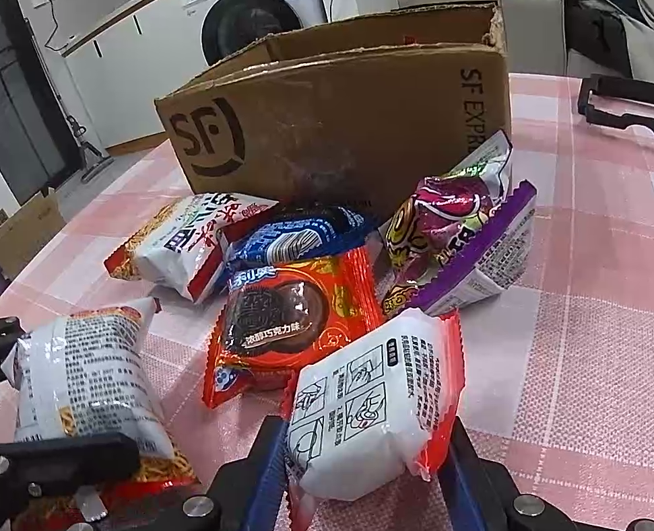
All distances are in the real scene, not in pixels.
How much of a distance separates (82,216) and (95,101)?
2.400 m

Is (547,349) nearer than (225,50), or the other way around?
(547,349)

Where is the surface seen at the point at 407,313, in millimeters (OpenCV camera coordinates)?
(24, 15, 123)

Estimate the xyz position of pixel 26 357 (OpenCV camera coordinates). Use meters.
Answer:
(-0.112, 0.028, 0.121)

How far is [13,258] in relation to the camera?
1.181 meters

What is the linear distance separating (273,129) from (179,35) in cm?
194.0

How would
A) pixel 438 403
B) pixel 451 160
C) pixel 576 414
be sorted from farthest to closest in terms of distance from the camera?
pixel 451 160
pixel 576 414
pixel 438 403

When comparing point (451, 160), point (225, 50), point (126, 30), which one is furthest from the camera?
point (126, 30)

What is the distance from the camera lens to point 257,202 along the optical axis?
23.7 centimetres

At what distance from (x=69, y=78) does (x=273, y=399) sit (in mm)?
2892

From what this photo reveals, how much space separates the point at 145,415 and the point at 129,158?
2638 millimetres

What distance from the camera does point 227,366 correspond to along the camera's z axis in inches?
5.97

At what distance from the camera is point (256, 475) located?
88 mm

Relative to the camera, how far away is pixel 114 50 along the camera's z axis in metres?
1.894

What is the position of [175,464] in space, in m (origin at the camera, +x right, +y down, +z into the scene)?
(-0.053, 0.065, 0.122)

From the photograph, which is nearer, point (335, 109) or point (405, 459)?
point (405, 459)

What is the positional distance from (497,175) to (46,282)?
0.373 m

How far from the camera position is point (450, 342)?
0.116 metres

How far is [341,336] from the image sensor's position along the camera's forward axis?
0.488 ft

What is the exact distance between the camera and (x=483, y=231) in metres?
0.142

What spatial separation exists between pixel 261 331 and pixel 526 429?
10.5 cm

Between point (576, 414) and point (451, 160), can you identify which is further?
point (451, 160)

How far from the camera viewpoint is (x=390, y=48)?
0.160 m
